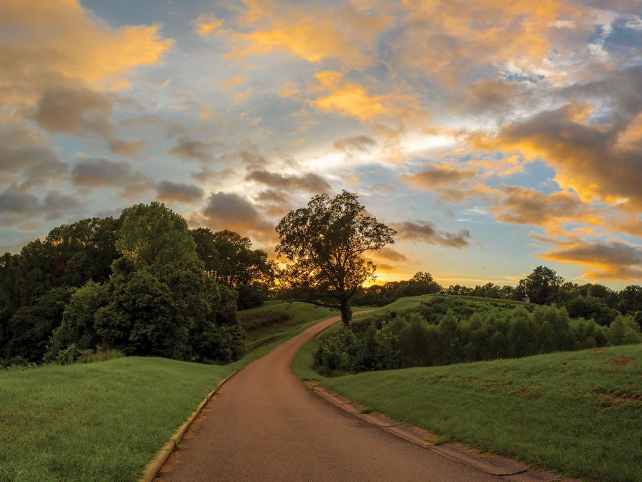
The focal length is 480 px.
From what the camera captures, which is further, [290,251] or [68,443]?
[290,251]

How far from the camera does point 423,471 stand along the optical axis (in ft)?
31.1

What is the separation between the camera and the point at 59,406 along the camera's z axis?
39.2 feet

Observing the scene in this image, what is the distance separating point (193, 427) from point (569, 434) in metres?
10.2

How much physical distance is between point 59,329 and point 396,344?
33.2 m

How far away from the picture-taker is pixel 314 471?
369 inches

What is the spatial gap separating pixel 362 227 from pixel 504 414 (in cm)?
4293

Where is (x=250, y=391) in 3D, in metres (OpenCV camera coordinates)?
(-3.70, 7.93, 25.23)

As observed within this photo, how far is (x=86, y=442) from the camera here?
9494 millimetres

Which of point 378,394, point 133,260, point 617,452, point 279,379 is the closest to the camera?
point 617,452

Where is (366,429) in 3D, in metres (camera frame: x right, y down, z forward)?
(1.35, 5.58, 14.17)

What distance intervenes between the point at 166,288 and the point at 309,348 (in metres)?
17.8

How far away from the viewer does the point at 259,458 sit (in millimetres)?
10370

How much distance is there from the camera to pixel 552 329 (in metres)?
30.3

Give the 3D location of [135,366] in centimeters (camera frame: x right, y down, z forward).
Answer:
(-964, 652, 2510)

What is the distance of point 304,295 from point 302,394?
3243 centimetres

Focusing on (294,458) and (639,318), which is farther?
(639,318)

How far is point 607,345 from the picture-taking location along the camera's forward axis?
95.6ft

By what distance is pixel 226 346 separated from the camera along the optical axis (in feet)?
176

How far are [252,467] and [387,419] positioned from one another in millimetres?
7399

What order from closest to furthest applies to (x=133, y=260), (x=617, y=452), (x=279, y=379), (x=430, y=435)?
(x=617, y=452), (x=430, y=435), (x=279, y=379), (x=133, y=260)

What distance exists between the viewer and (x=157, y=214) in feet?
196

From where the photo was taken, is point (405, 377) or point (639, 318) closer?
point (405, 377)
